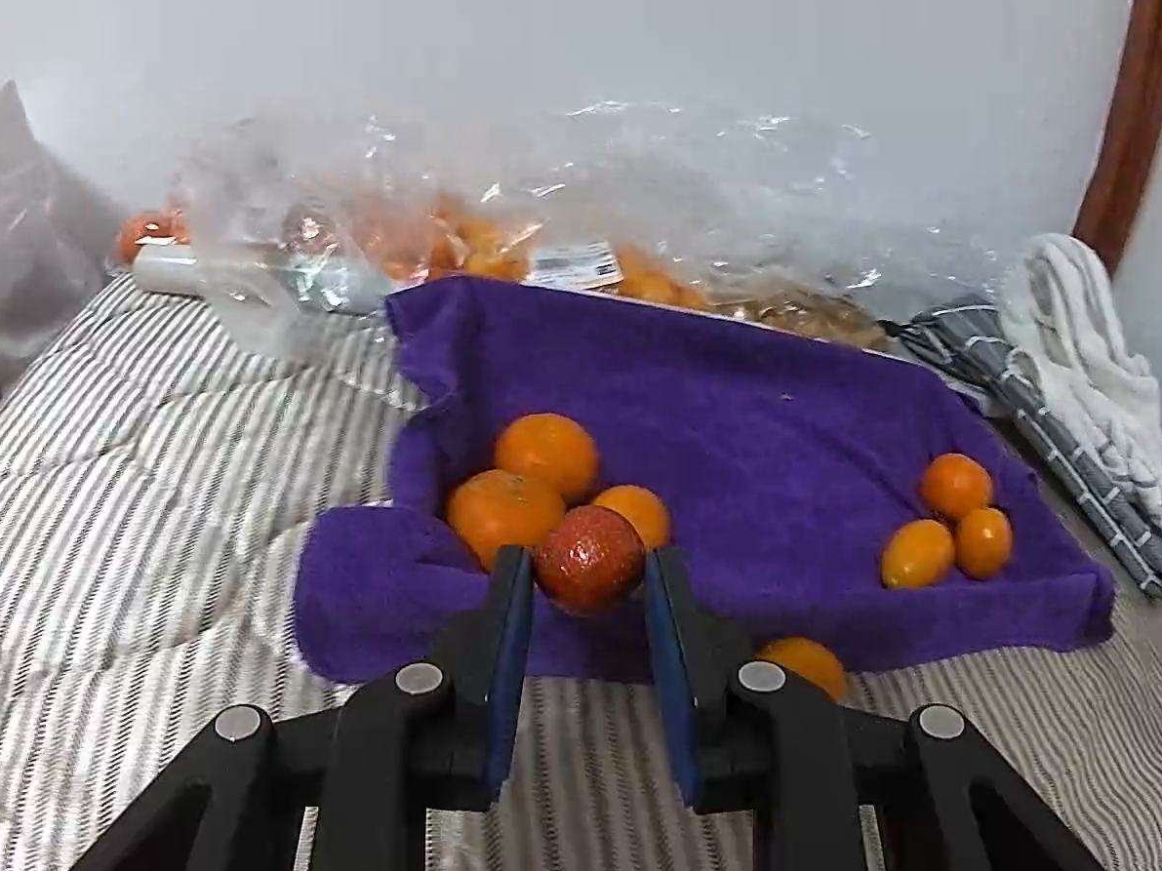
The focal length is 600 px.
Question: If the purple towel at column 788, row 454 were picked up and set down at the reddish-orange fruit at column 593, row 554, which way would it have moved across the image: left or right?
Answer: Left.

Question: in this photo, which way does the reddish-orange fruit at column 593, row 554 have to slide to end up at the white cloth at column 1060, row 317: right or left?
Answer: Right.

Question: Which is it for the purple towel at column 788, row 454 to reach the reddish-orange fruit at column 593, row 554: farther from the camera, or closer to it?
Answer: Closer.

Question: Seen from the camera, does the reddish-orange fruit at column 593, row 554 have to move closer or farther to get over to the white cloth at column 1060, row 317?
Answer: Farther.

